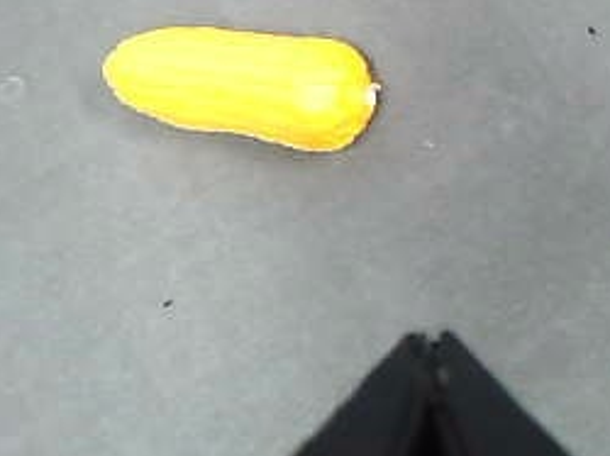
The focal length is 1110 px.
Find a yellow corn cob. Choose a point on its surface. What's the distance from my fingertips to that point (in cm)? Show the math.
Where the fingertips would meet: pixel (437, 411), depth ~ 12.3 cm
Yellow corn cob: pixel (281, 89), depth ~ 45.7 cm
Forward = object depth - fingertip depth = 45.7 - 12.3 = 33.4 cm
Right of the fingertips ~ -6.1 cm
Down from the fingertips ~ -5.3 cm
Straight-line distance = sqrt(forward**2 + right**2 + down**2) = sqrt(33.4**2 + (-6.1)**2 + (-5.3)**2) = 34.4 cm
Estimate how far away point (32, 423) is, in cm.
47.6
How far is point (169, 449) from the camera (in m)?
0.45
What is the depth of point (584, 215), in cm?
44.4
